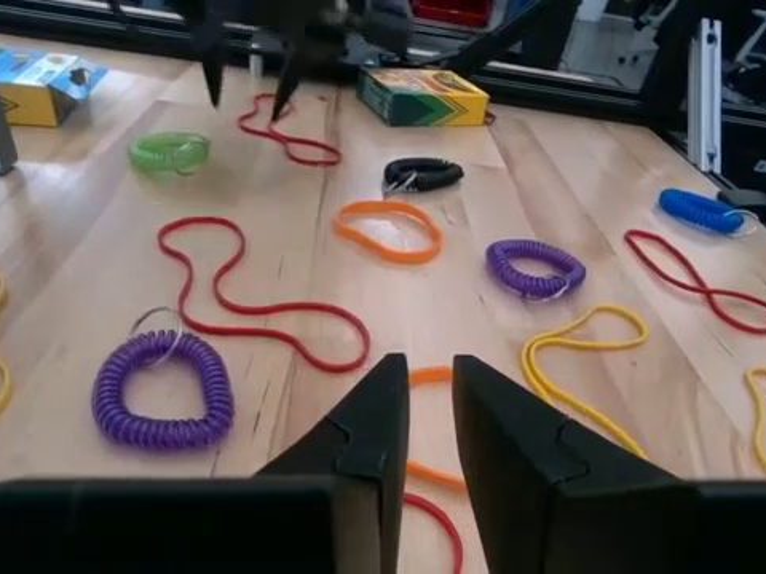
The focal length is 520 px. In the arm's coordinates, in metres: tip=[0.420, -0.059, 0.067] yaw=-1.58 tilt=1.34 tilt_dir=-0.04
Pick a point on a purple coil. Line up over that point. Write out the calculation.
Purple coil: pixel (165, 385)
Going straight down, the gripper lands at: (391, 568)
Offset right in the picture ~ -0.084 m
Offset up in the picture ~ 0.057 m
Picture right, in the arm's axes = (cos(yaw), sin(yaw)) = (cos(-1.58), sin(-1.58)) = (-0.009, -1.000)
Picture up, in the arm's axes = (-sin(yaw), cos(yaw)) = (1.000, -0.009)
Move = offset right * picture right + offset up * picture up = -0.084 * (-0.009, -1.000) + 0.057 * (1.000, -0.009) = (0.058, 0.083) m
Goal = tip + move = (0.420, -0.059) + (0.058, 0.083) = (0.478, 0.024) m
Distance to move = sqrt(0.058**2 + 0.083**2) = 0.101 m
Lined up to begin with (within 0.02 m)? 0.101 >= 0.02, so no
